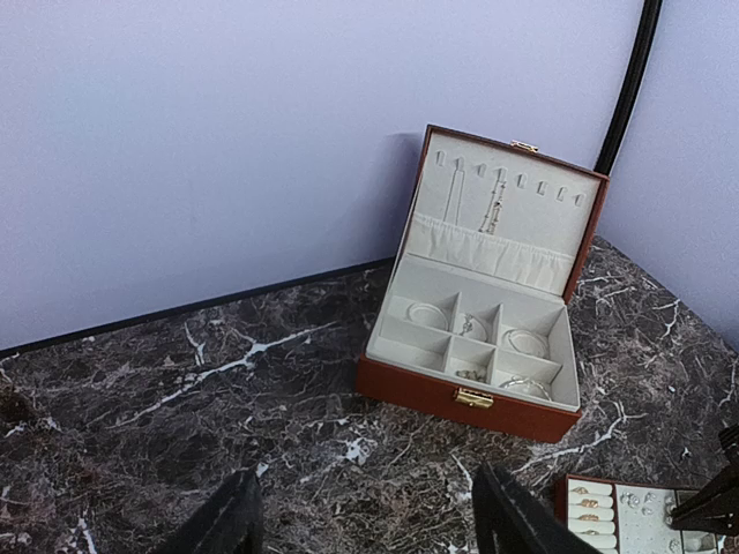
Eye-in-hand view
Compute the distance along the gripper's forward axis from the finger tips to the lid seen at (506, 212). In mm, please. 392 mm forward.
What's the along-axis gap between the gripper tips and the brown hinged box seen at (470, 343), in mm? 301 mm from the fingertips.
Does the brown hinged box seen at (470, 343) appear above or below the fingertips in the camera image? In the camera image, the brown hinged box seen at (470, 343) is above the fingertips.
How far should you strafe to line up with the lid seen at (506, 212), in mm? Roughly 175 mm right for the lid seen at (506, 212).
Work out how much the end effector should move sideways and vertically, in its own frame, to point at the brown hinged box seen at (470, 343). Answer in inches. Aligning the claw with the brown hinged box seen at (470, 343) in the gripper's own frame takes 4.7 in right and 6.0 in down.
